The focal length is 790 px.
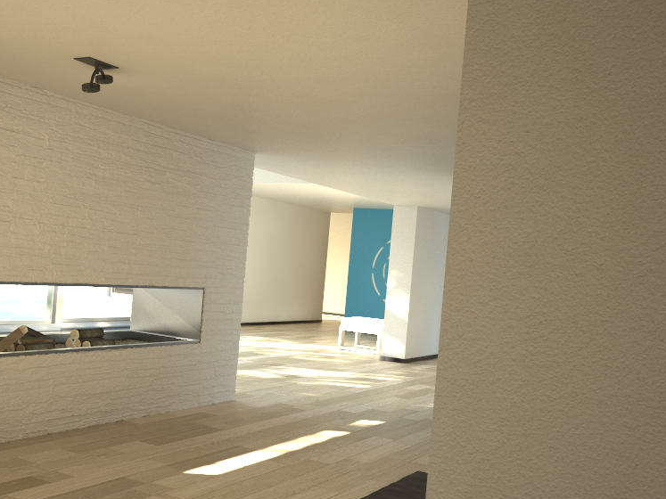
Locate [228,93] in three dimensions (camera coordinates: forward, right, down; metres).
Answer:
(4.06, -0.54, -0.80)

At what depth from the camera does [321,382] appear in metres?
7.53

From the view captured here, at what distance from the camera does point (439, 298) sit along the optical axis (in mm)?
10722

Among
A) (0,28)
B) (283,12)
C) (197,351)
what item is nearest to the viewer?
(283,12)

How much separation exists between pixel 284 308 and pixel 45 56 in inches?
436

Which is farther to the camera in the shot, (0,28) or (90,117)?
(90,117)

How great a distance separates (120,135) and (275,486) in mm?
2375

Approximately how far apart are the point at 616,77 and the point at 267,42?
5.97ft

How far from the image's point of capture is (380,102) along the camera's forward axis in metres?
4.03

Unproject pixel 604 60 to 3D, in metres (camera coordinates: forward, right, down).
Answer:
(1.52, 0.50, -0.35)

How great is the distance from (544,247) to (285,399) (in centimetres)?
507

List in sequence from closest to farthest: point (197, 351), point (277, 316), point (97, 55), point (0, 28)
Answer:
point (0, 28) < point (97, 55) < point (197, 351) < point (277, 316)

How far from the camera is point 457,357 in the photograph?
161 centimetres

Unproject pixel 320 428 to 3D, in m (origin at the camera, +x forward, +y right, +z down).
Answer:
(5.39, -0.09, 1.23)

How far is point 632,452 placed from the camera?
1.45 meters

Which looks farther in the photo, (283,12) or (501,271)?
(283,12)

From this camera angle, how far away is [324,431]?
529cm

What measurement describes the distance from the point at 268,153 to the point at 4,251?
2516 mm

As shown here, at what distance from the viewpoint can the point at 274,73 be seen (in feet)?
11.7

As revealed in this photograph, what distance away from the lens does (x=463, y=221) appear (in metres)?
1.62

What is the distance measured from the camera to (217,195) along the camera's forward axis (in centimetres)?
580

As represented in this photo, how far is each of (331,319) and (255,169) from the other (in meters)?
6.58
